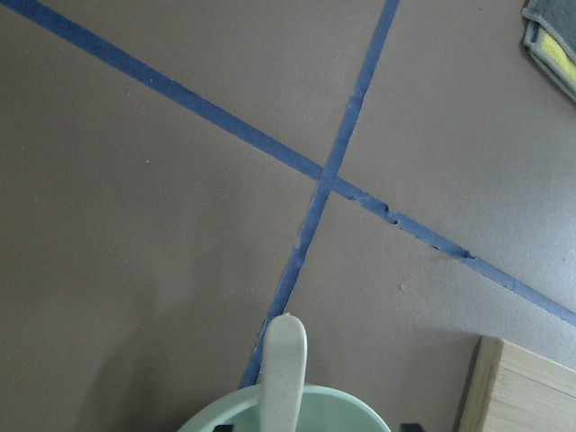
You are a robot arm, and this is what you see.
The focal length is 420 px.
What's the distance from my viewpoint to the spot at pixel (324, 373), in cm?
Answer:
25.1 cm.
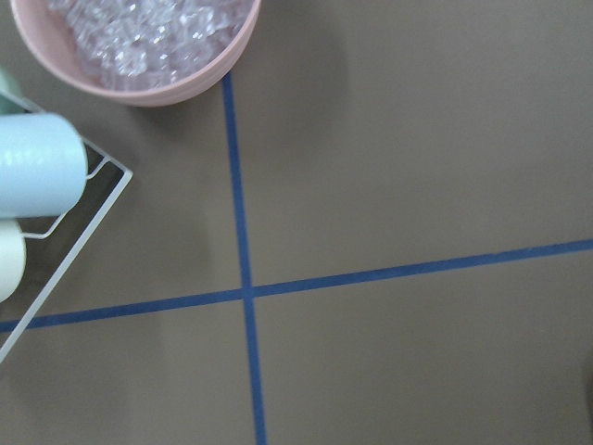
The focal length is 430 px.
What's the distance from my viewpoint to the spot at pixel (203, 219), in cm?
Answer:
40.9 cm.
